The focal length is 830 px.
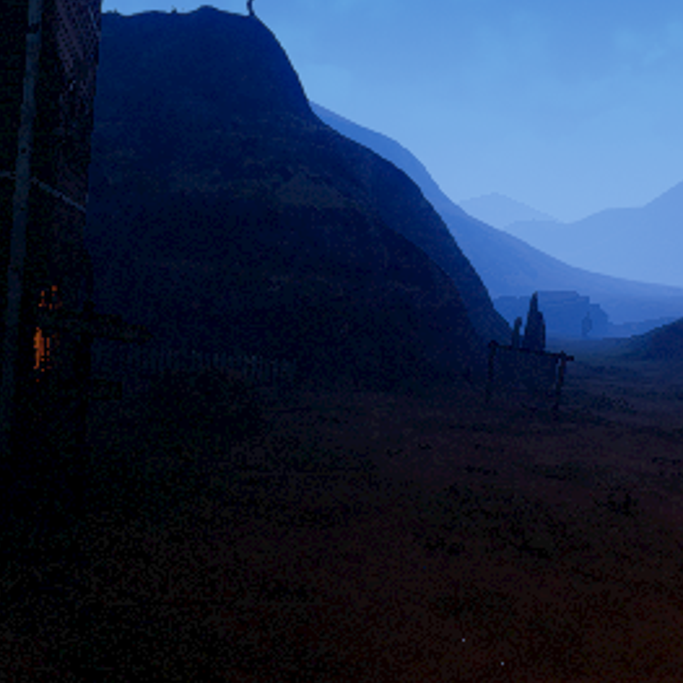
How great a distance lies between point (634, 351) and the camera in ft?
205

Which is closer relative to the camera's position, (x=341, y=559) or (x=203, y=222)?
(x=341, y=559)

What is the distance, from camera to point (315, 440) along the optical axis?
792 inches

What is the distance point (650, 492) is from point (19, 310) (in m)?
13.8

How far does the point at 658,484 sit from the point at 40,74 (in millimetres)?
15844

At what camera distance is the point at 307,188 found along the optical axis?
1575 inches

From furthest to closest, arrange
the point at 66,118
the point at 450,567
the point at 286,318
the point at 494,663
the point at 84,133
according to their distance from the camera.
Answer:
the point at 286,318
the point at 84,133
the point at 66,118
the point at 450,567
the point at 494,663

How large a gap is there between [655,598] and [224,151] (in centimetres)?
3498

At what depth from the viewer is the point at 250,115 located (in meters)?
49.9

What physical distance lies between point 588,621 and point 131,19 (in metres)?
56.0

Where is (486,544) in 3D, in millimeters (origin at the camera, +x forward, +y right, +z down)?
(13832, 2312, 3306)

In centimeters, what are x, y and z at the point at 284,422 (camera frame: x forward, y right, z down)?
(2214, -160, 215)

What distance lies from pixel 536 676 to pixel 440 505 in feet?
20.2

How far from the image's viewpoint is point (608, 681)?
9373 mm

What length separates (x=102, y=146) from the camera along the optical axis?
133ft

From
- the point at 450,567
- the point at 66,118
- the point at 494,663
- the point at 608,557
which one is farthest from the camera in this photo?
the point at 66,118

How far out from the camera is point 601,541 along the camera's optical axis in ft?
47.8

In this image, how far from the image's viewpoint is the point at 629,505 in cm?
1754

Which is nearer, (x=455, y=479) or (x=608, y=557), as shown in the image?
(x=608, y=557)

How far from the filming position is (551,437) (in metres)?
24.9

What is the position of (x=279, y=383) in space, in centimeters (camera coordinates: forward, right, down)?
(2807, -221, 141)

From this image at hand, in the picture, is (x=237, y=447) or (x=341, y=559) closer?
(x=341, y=559)

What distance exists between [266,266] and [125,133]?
49.6 ft
